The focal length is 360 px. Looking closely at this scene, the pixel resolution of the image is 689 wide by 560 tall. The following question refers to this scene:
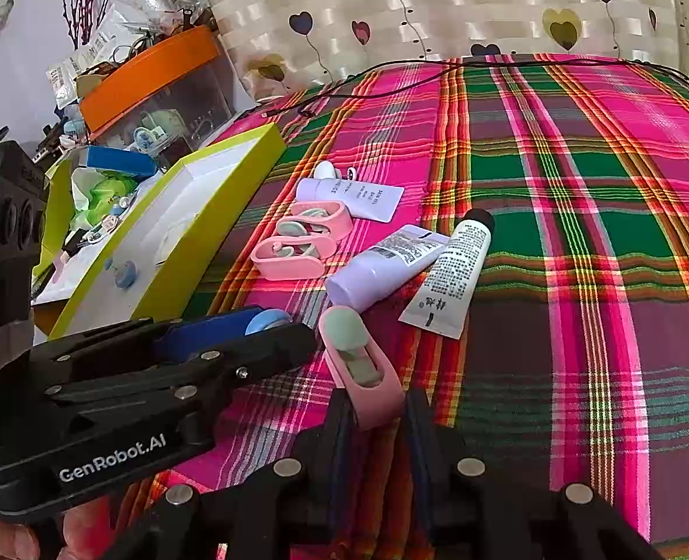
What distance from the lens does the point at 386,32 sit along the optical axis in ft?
1.602

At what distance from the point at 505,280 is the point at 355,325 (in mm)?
75

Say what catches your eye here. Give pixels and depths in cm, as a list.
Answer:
- yellow-rimmed tray [243,176]: 29.6 cm
- white tube [449,275]: 15.4 cm

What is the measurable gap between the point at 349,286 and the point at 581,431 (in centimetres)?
11.2

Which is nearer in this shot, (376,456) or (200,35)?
(376,456)

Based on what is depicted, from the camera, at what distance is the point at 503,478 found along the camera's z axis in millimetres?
67

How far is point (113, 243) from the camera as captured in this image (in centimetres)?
31.5

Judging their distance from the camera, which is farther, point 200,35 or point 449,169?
point 200,35

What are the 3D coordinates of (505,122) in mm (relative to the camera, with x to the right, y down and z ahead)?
(136, -140, 266)

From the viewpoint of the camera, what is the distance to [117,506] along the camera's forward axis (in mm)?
138

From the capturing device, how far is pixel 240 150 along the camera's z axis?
0.379 m

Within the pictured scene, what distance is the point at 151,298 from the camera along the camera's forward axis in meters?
0.201

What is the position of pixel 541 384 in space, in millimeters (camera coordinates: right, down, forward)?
(74, 39, 115)

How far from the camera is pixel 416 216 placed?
21.1cm

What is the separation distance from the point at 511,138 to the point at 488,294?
0.163 metres

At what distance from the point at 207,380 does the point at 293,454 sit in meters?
0.039

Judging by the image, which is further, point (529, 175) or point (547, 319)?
point (529, 175)

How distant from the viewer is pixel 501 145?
23.9 centimetres
